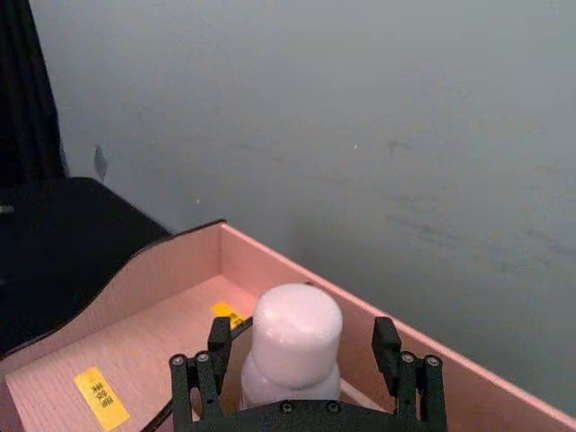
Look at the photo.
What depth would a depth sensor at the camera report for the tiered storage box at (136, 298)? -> About 28.5 centimetres
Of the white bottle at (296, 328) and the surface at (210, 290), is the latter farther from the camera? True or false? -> True
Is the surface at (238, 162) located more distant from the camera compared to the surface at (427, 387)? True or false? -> True
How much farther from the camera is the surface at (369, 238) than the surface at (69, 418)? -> About 12.2 centimetres
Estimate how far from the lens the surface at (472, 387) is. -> About 19.1 centimetres
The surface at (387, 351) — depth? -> About 14.4 centimetres
